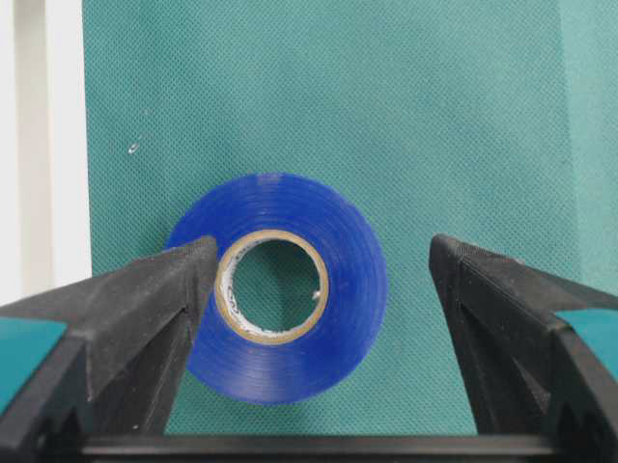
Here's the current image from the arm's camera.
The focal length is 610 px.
How far is the spot at pixel (333, 64) from where the picture was taken? Reply in plain English.
That's 0.220 meters.
So how far away from us is the spot at pixel (575, 273) in this picture? Reply in plain English.
Depth: 0.208 meters.
how far the spot at pixel (565, 134) from the spot at pixel (236, 245)
Reply in plain English.
About 0.120 meters, straight-line.
Camera distance of the spot at pixel (352, 147)? Reply in plain English.
Around 0.217 meters.
